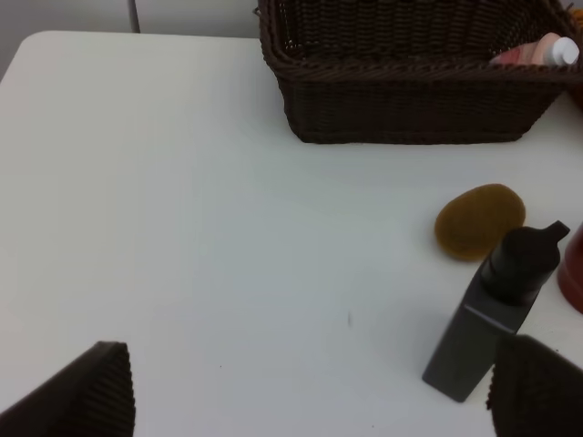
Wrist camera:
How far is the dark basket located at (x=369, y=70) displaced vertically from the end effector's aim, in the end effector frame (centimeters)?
Up: 0.5cm
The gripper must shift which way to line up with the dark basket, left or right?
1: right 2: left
1
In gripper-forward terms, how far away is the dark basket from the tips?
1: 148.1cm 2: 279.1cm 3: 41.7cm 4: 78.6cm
3
